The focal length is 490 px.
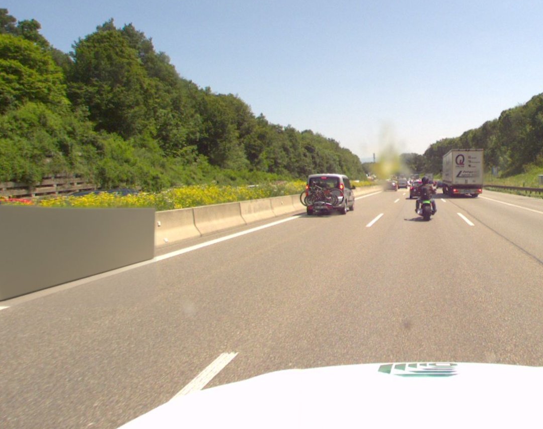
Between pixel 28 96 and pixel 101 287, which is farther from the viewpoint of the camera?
pixel 28 96

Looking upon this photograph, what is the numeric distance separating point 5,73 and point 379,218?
46.4m

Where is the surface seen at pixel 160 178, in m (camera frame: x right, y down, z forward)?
(-11.12, -4.11, 59.87)

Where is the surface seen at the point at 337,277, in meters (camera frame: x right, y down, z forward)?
(1.11, 0.98, 7.80)

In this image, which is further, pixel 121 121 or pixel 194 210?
pixel 121 121

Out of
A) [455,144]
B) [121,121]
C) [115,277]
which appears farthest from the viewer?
[121,121]

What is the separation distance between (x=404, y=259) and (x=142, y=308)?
178 inches

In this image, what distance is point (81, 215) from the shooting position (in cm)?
1160

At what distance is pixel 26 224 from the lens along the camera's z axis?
10.3 m

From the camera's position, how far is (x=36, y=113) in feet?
152

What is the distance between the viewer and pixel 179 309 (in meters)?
6.49

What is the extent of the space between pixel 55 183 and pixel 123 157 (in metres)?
10.4

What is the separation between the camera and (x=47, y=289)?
8380 mm

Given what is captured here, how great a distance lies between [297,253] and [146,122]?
59.5m

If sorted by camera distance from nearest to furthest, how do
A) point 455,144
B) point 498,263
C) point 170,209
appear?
point 498,263
point 170,209
point 455,144

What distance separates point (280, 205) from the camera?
74.2ft

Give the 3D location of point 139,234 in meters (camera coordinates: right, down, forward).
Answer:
(-2.68, 0.41, 12.28)

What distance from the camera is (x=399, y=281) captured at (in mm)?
7032

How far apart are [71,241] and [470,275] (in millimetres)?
7109

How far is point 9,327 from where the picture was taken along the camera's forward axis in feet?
21.1

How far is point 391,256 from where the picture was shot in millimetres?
9624

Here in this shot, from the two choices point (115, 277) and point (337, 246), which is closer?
point (115, 277)

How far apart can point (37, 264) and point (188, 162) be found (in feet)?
232
